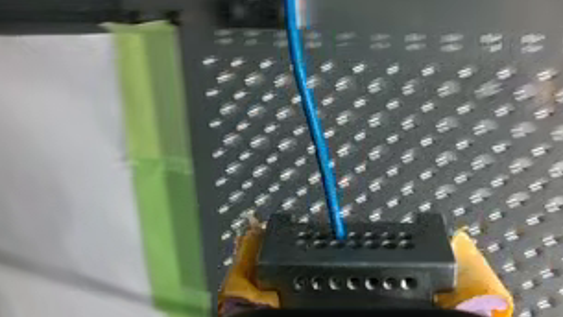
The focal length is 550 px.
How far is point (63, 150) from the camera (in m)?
0.42
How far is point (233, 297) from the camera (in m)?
0.12
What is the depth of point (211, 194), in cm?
37.9
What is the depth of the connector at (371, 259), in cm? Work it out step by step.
True span ≈ 4.0 cm
Endpoints: (257, 259), (453, 259)
Span in pixels = 453 - 257 = 196 px
Distance from the camera = focal length * true span / span in pixels = 550 * 4.0 / 196 = 11.2 cm
